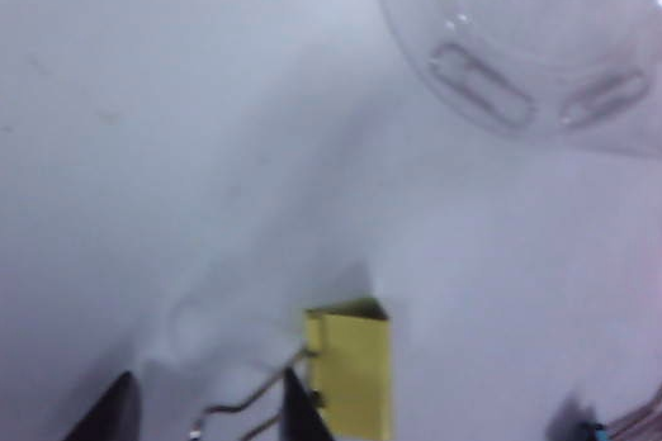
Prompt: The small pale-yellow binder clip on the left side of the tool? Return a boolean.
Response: false

